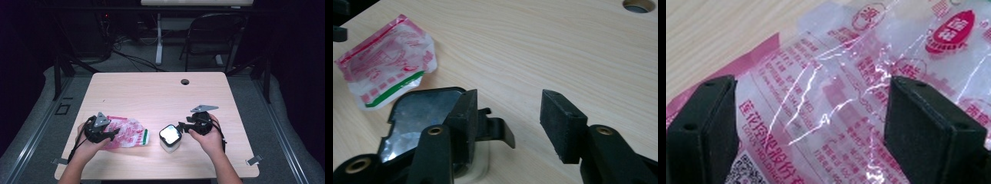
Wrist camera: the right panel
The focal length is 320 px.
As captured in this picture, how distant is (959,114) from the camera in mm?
85

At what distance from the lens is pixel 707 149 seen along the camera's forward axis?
74 mm

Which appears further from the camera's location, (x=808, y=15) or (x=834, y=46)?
(x=808, y=15)

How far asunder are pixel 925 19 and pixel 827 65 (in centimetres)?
5.9

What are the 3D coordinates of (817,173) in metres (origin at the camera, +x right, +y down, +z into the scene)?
(-0.006, 0.040, 0.155)

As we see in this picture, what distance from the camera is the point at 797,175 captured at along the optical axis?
0.153 m

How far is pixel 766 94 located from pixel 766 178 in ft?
0.147

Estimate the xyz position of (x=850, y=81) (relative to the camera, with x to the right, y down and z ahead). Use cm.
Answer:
(1.2, -0.6, 17.4)

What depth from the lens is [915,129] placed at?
0.092m

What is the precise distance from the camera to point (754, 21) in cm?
23.2

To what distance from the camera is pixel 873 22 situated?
7.30 inches

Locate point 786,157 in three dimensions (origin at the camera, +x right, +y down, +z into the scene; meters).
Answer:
(-0.021, 0.032, 0.156)

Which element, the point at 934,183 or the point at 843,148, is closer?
the point at 934,183

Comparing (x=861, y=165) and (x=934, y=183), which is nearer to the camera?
(x=934, y=183)

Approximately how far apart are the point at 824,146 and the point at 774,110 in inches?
1.26

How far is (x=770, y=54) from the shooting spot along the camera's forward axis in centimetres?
19.3

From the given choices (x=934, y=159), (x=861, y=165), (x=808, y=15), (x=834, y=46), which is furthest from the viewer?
(x=808, y=15)

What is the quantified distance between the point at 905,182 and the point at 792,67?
0.081m

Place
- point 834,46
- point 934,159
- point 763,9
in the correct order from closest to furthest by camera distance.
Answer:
point 934,159, point 834,46, point 763,9

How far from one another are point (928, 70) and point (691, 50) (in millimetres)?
161

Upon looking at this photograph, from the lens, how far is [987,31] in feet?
0.555

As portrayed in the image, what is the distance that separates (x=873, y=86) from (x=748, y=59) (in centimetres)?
7.7

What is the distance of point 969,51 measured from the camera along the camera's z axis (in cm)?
16.7
